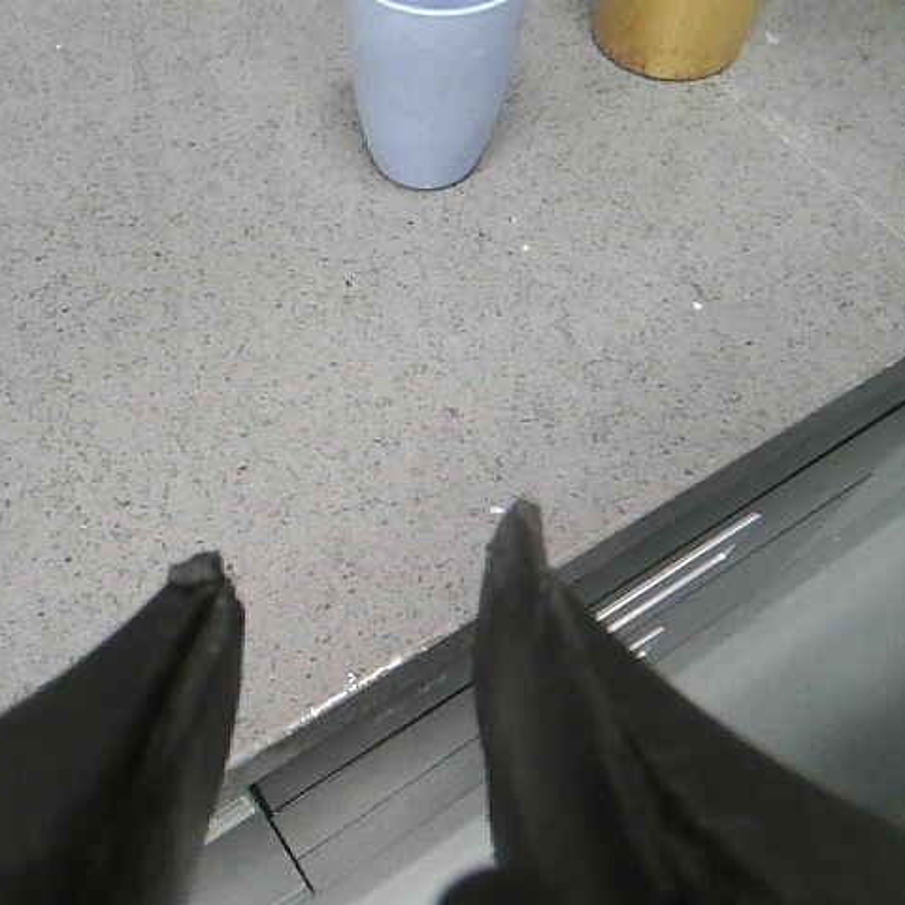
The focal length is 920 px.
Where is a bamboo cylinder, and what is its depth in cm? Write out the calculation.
Pixel: (664, 38)
Edge pixels: (596, 40), (743, 40)
Apparent size = 743 - 596 = 147 px
Real size ≈ 7.3 cm
Distance = focal length * real size / apparent size = 920 * 7.3 / 147 = 45.7 cm
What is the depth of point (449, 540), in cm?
35.1
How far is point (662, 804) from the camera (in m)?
0.071
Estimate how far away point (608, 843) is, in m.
0.078
